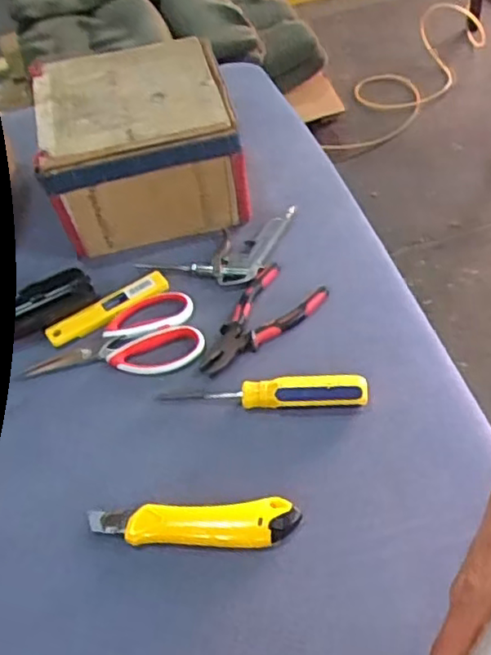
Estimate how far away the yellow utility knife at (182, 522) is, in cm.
51.6
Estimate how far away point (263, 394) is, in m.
0.577
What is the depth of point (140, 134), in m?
0.696
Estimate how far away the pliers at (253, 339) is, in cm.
64.7
